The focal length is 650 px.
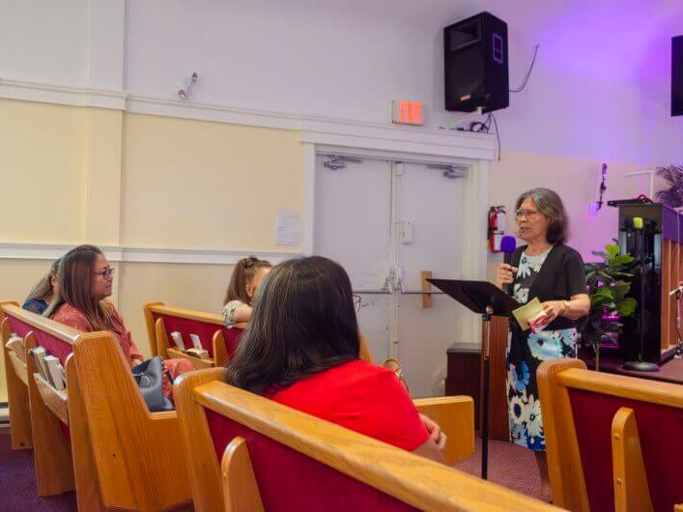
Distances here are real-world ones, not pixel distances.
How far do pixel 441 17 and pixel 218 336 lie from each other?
3802 millimetres

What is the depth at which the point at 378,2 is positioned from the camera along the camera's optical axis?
5.17 meters

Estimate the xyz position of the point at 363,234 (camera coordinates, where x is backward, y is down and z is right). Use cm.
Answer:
(-530, -18, 18)

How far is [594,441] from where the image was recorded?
4.14 feet

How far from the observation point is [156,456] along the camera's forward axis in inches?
73.6

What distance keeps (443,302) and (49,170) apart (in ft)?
10.7

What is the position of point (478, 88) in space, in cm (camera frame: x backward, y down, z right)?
(-518, -133, 109)

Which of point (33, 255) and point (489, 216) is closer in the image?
point (33, 255)

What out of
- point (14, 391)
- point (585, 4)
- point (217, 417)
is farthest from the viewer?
point (585, 4)

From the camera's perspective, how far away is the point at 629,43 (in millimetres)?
6515

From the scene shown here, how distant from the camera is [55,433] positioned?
9.13ft

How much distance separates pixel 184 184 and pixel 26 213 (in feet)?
3.40

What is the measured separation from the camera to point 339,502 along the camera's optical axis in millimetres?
815

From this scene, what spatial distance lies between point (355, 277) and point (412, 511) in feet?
15.0

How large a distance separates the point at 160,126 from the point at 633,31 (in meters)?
4.81

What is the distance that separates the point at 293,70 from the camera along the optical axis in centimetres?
494

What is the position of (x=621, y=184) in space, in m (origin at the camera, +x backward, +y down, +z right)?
(-6.41, -0.71, 2.75)

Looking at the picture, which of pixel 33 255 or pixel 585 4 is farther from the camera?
pixel 585 4

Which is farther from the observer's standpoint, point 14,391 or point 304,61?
point 304,61

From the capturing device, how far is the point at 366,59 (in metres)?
5.21

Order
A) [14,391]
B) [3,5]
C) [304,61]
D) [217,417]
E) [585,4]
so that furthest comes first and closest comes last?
[585,4]
[304,61]
[3,5]
[14,391]
[217,417]

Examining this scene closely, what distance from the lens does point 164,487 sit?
6.13ft

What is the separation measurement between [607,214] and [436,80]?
7.46 ft
